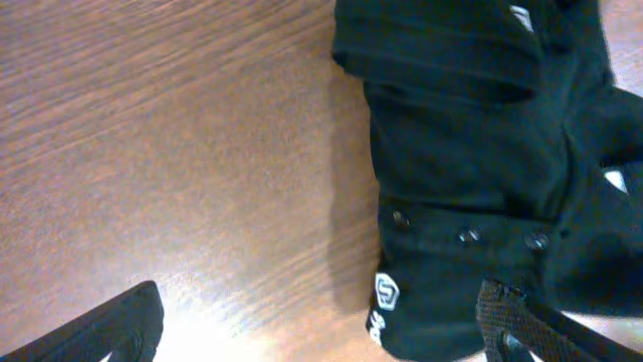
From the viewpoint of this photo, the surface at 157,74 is one hundred ninety-one millimetres away.
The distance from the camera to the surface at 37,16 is one hundred seventy-four millimetres.
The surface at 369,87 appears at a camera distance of one hundred eighty-four millimetres.
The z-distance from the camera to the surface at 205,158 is two hundred seven millimetres.
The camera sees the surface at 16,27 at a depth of one hundred seventy-four millimetres.
